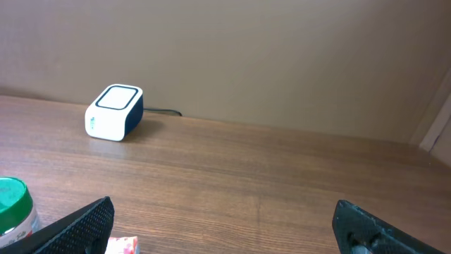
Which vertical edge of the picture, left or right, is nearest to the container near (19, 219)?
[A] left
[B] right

A

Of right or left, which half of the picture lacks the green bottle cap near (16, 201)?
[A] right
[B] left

A

